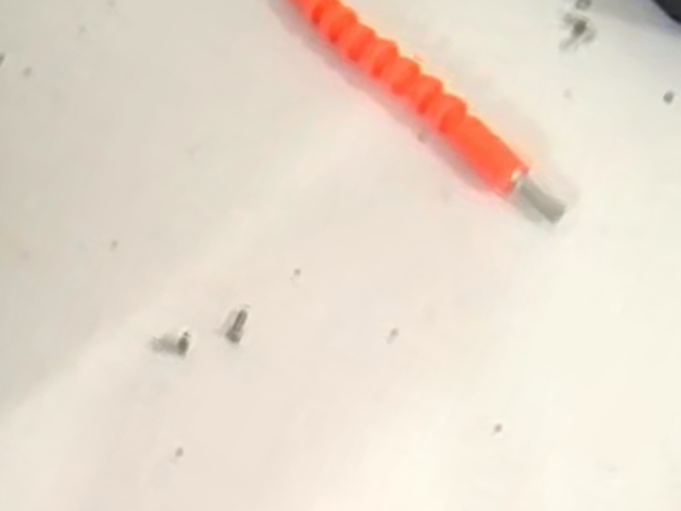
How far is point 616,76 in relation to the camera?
506 millimetres

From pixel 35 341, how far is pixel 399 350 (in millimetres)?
122

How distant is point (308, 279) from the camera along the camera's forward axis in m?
0.460

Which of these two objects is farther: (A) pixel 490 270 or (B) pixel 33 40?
(B) pixel 33 40

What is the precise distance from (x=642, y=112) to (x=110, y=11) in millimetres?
219

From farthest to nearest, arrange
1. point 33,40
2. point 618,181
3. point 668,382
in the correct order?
point 33,40, point 618,181, point 668,382

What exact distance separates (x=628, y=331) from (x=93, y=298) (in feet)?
0.599

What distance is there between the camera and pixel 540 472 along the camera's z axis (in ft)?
1.358

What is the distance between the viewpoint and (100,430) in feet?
1.404

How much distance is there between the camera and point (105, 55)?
52.6cm

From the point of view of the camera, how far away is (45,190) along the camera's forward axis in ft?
1.583

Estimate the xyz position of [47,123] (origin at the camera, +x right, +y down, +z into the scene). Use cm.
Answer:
(-11.2, -5.1, 50.4)

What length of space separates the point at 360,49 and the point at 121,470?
0.189 m

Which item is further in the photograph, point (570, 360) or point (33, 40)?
point (33, 40)

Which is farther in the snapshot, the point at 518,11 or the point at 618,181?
the point at 518,11

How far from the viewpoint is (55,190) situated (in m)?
0.484

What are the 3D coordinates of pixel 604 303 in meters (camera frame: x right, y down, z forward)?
(0.090, 0.016, 0.447)

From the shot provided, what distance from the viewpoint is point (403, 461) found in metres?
0.420

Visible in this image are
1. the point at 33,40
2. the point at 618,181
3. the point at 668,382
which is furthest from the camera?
the point at 33,40

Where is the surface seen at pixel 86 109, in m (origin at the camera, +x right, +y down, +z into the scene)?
(-0.098, -0.057, 0.509)

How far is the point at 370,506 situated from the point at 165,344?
3.52 inches

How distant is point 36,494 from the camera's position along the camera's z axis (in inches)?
16.38

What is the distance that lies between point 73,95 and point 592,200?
204 millimetres
